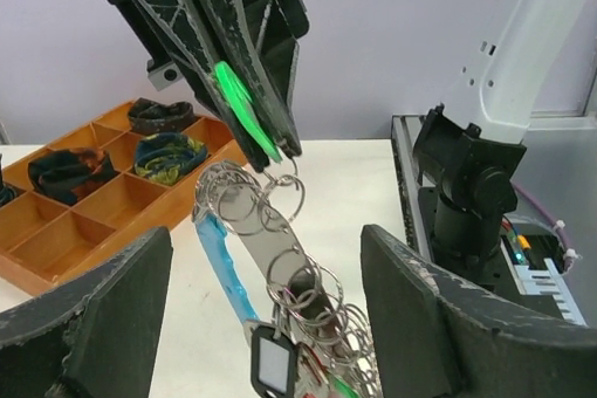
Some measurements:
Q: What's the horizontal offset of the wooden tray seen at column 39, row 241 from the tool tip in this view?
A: Approximately 25.3 centimeters to the left.
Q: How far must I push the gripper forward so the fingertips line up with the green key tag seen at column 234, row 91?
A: The green key tag seen at column 234, row 91: 2.0 centimeters.
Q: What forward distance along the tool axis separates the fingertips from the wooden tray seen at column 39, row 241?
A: Close to 18.5 centimeters.
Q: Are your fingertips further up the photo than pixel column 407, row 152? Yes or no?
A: No.
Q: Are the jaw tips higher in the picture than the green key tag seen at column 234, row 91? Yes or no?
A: No.
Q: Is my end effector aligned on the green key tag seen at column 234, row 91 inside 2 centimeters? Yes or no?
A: no
